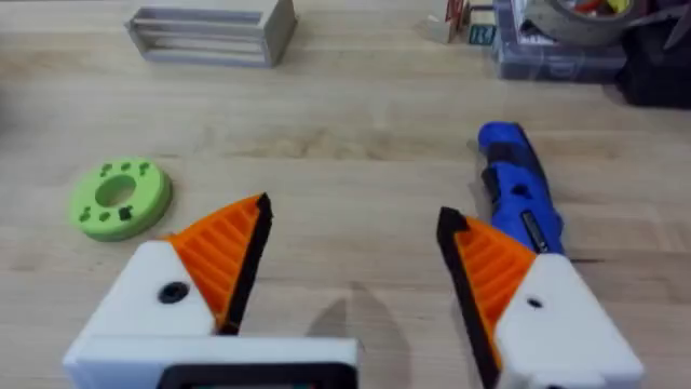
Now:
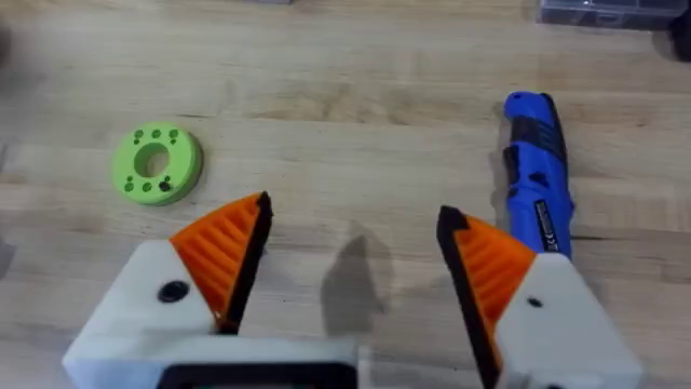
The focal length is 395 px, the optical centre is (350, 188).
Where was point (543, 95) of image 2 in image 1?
[514, 124]
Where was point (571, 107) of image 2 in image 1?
[541, 143]
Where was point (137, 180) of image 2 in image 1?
[95, 210]
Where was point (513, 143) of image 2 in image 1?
[490, 165]
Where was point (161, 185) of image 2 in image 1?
[121, 213]
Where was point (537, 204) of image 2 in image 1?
[523, 215]
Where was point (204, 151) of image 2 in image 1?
[174, 185]
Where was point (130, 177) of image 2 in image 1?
[87, 207]
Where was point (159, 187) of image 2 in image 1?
[118, 216]
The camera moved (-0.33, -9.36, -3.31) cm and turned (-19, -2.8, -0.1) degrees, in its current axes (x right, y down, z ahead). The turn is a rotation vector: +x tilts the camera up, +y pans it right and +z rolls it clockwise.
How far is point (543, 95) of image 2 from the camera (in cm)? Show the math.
Same point in image 1: (514, 124)
Lens distortion: small
Without the rotation = (514, 124) rotated by (19, 2.8, 0.1) degrees = (559, -27)
Disparity in y = -27 - 95 = -122 px
Pixels from centre = -27 - 188 = -215 px
Depth = (focal length * move down - pixels from centre * move ahead) / disparity = (395 * (-9.36) - (-215) * (-3.31)) / (-122) = (-3697.2 - 711.65) / (-122) = -4408.85 / (-122) = 36.1 cm
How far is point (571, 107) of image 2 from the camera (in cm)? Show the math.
Same point in image 1: (541, 143)
Lens distortion: small
Without the rotation = (541, 143) rotated by (19, 2.8, 0.1) degrees = (587, -3)
Disparity in y = -3 - 107 = -110 px
Pixels from centre = -3 - 188 = -191 px
Depth = (focal length * move down - pixels from centre * move ahead) / disparity = (395 * (-9.36) - (-191) * (-3.31)) / (-110) = (-3697.2 - 632.21) / (-110) = -4329.41 / (-110) = 39.4 cm
